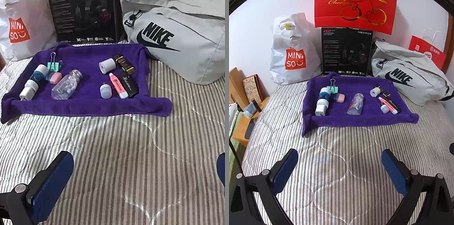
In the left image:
Distance of the white tape roll at (107,65) from the lens?

39.2 cm.

Next: pixel (98,23) or pixel (97,151), which is closer to the camera?

Pixel (97,151).

What's farther from the viewpoint: pixel (76,98) or pixel (220,124)?

Pixel (76,98).

